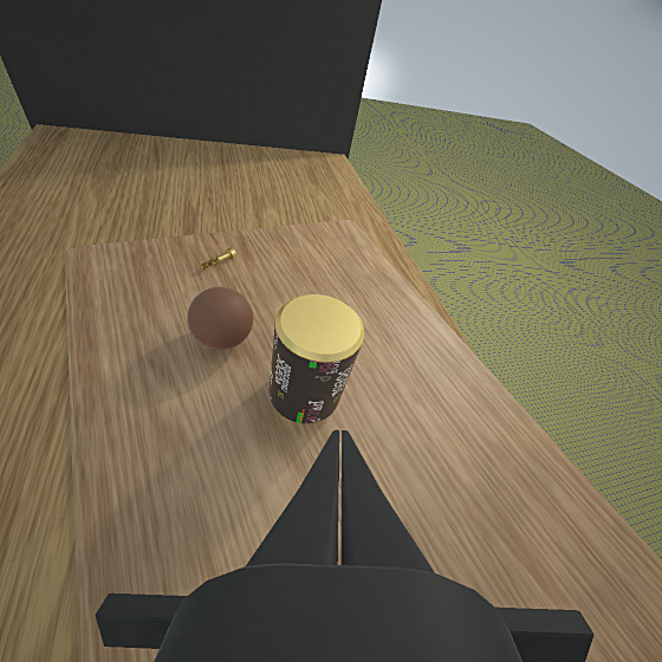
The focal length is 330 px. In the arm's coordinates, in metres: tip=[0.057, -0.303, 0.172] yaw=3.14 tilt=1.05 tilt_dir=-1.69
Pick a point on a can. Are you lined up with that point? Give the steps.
Can: at (312, 356)
Going straight down, the gripper lands at: (303, 512)
Offset right in the image: about -0.013 m (measured in the arm's xy plane; from this camera angle, the point appears right of the landing spot)
Offset up in the image: about 0.079 m
Image right, in the arm's axes = (cos(yaw), sin(yaw)) = (cos(3.14), sin(3.14)) = (-1.000, 0.002)
Image up, in the arm's axes = (-sin(yaw), cos(yaw)) = (-0.002, -1.000)
Move = offset right * image right + offset up * image up = -0.013 * (-1.000, 0.002) + 0.079 * (-0.002, -1.000) = (0.013, -0.079) m
Target = tip + move = (0.057, -0.303) + (0.013, -0.079) = (0.070, -0.382) m
Length of the move = sqrt(0.013^2 + (-0.079)^2) = 0.080 m
Lined up (within 0.02 m)? 0.080 >= 0.02, so no
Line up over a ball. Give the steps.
Ball: at (220, 318)
Going straight down, the gripper lands at: (303, 512)
Offset right in the image: about -0.101 m
Offset up in the image: about 0.149 m
Image right, in the arm's axes = (cos(yaw), sin(yaw)) = (cos(3.14), sin(3.14)) = (-1.000, 0.002)
Image up, in the arm's axes = (-sin(yaw), cos(yaw)) = (-0.002, -1.000)
Move = offset right * image right + offset up * image up = -0.101 * (-1.000, 0.002) + 0.149 * (-0.002, -1.000) = (0.101, -0.149) m
Target = tip + move = (0.057, -0.303) + (0.101, -0.149) = (0.158, -0.452) m
Length of the move = sqrt(0.101^2 + (-0.149)^2) = 0.180 m
Lined up before moving (within 0.02 m)? 0.180 >= 0.02, so no
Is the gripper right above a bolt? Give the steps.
Bolt: at (219, 258)
Going straight down, the gripper lands at: (303, 512)
Offset right in the image: about -0.143 m
Offset up in the image: about 0.302 m
Image right, in the arm's axes = (cos(yaw), sin(yaw)) = (cos(3.14), sin(3.14)) = (-1.000, 0.002)
Image up, in the arm's axes = (-sin(yaw), cos(yaw)) = (-0.002, -1.000)
Move = offset right * image right + offset up * image up = -0.143 * (-1.000, 0.002) + 0.302 * (-0.002, -1.000) = (0.142, -0.302) m
Target = tip + move = (0.057, -0.303) + (0.142, -0.302) = (0.199, -0.605) m
Length of the move = sqrt(0.142^2 + (-0.302)^2) = 0.334 m
Lined up (within 0.02 m)? 0.334 >= 0.02, so no
